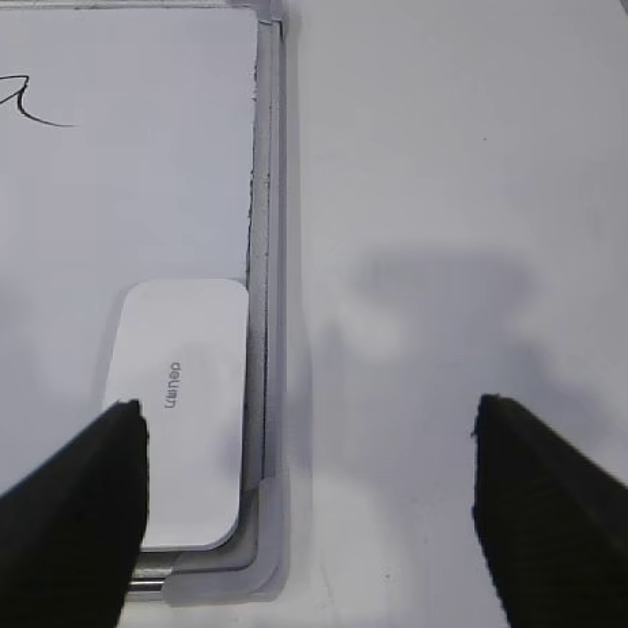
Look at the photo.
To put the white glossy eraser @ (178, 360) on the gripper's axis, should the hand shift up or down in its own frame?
down
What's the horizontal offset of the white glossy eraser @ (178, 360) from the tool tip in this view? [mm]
left 57
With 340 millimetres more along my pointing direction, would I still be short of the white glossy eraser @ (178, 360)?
No
